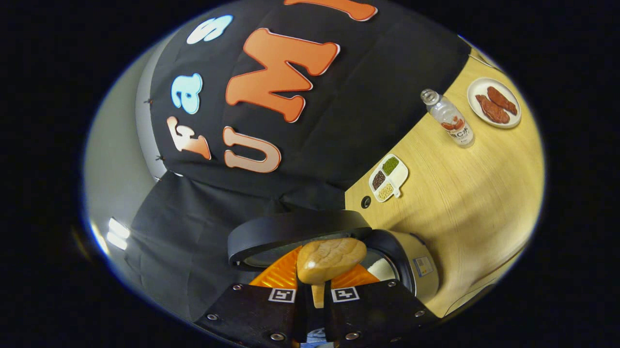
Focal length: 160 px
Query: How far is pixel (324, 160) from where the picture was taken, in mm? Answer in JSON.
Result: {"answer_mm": 651}
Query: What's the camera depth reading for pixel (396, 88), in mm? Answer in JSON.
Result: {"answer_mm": 370}
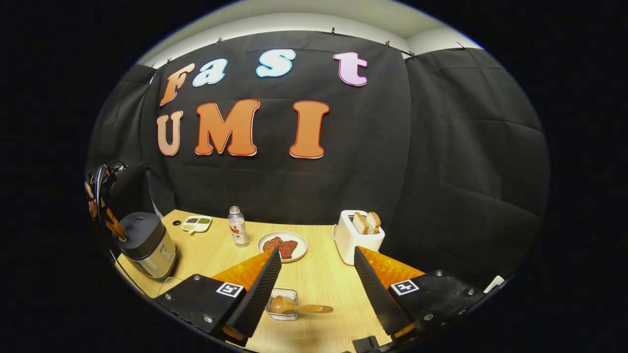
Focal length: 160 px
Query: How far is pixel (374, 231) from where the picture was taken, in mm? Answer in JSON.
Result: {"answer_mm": 464}
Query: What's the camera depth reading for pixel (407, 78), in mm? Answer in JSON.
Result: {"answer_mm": 635}
